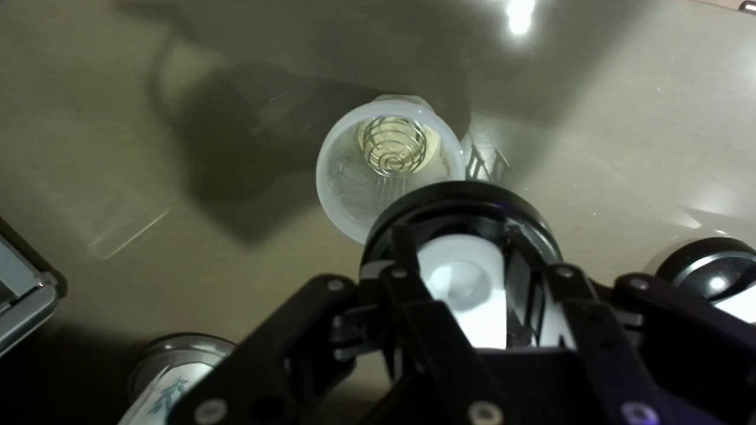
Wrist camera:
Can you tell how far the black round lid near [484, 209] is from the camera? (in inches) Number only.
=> 6.8
